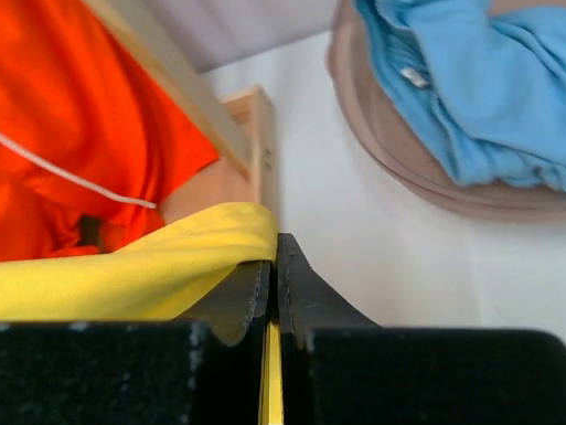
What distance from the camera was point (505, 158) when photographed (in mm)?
418

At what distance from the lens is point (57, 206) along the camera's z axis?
1.841 ft

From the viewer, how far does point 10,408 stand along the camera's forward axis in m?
0.031

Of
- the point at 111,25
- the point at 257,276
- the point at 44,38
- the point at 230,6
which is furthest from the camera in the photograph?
the point at 230,6

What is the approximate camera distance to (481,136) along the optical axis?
1.410 feet

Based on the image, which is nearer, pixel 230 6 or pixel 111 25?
pixel 111 25

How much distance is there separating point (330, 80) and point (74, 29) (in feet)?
1.185

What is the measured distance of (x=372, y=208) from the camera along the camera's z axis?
52.0 cm

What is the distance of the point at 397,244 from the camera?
481mm

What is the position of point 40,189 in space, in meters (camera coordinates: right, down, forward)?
(-0.293, -0.027, 0.513)

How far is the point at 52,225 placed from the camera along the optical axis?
1.852ft

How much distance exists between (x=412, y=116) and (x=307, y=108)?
0.213 meters

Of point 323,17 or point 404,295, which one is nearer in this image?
point 404,295

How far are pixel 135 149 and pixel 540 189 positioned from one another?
1.563ft

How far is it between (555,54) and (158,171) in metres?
0.492

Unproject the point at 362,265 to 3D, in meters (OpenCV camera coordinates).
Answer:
(0.087, 0.061, 0.482)

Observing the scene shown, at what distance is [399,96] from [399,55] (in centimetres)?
5.1

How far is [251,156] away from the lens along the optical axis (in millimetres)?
566

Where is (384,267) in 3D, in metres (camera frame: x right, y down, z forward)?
(0.109, 0.062, 0.471)

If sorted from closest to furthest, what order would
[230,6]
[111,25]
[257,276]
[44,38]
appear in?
[257,276] → [111,25] → [44,38] → [230,6]

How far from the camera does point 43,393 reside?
0.032 meters

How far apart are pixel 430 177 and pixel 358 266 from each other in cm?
13.0

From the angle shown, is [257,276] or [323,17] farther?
[323,17]
